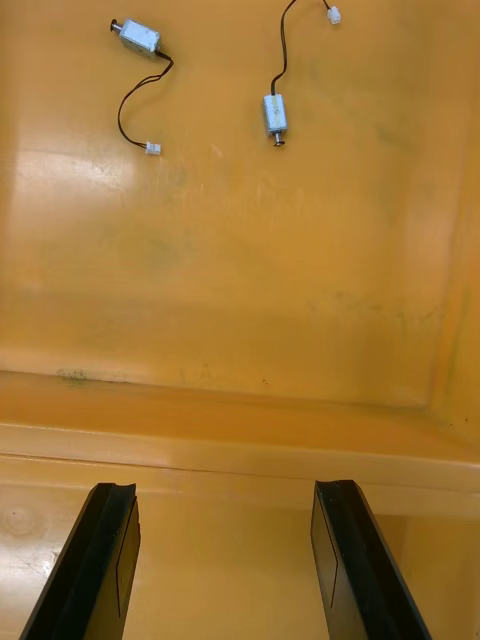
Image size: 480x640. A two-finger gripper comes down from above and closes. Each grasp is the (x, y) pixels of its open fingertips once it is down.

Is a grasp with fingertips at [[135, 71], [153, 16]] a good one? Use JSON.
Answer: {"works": true}

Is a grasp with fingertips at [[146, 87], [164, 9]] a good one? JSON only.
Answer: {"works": true}

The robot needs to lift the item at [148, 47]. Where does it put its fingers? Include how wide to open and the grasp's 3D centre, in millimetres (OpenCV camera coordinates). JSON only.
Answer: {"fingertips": [[123, 67], [148, 13]], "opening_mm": 34, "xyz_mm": [-54, -154, 223]}

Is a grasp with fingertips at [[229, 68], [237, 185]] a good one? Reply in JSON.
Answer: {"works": false, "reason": "misses"}

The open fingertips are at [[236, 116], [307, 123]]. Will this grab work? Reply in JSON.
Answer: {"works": true}

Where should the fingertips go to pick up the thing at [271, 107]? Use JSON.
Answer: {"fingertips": [[246, 127], [301, 119]]}

